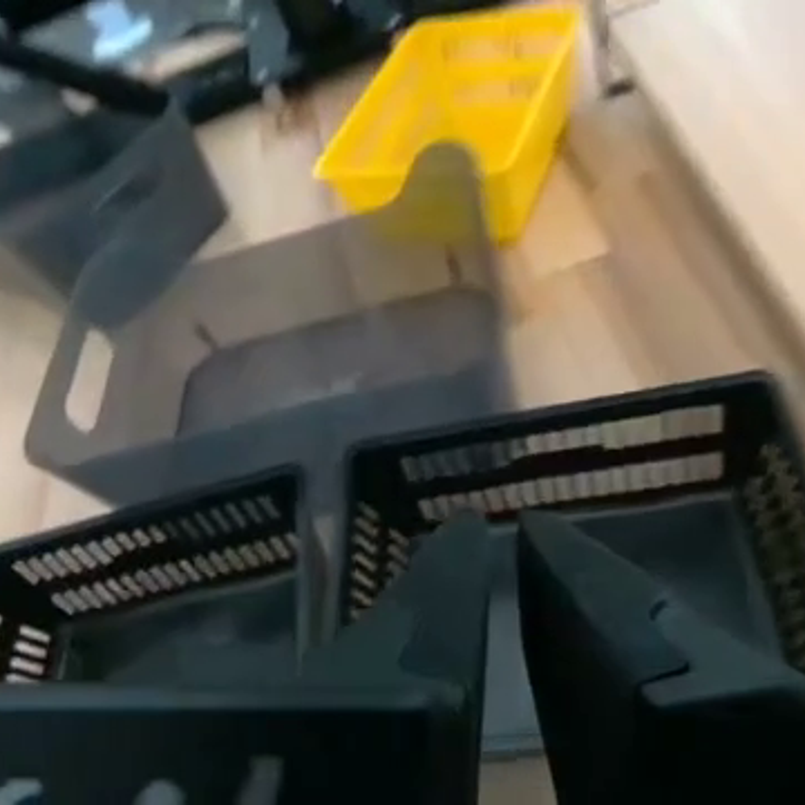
How far in front of the end effector tip, along its axis, is the grey basket at pixel (x=287, y=356)?
A) 49.0 cm
B) 85.8 cm
C) 16.0 cm
D) 28.0 cm
Answer:
D)
How big is the sideways gap from the hand to the grey basket at pixel (x=287, y=356), and which way?
A) left 9.4 cm
B) right 9.4 cm
Answer:
A)
